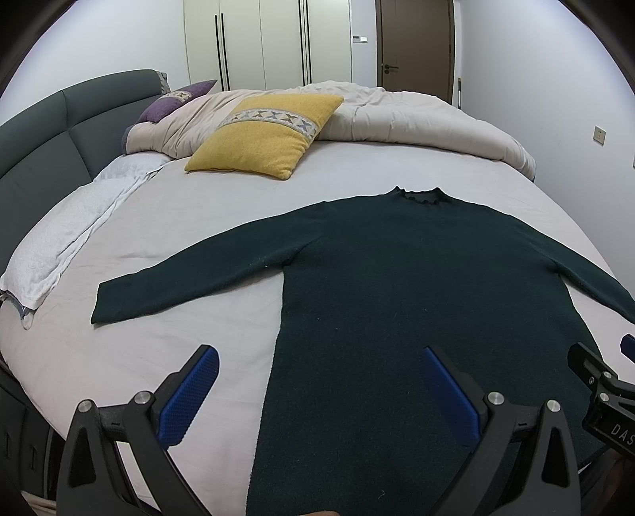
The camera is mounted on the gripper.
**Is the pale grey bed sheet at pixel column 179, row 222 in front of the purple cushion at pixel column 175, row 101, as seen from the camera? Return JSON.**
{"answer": true}

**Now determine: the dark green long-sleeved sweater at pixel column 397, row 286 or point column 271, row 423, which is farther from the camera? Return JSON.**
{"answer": "dark green long-sleeved sweater at pixel column 397, row 286"}

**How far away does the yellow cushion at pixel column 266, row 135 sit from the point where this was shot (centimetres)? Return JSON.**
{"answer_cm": 58.6}

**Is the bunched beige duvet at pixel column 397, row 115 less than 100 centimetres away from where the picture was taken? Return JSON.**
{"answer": true}

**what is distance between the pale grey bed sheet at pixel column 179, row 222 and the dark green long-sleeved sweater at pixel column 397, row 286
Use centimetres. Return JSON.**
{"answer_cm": 44.5}

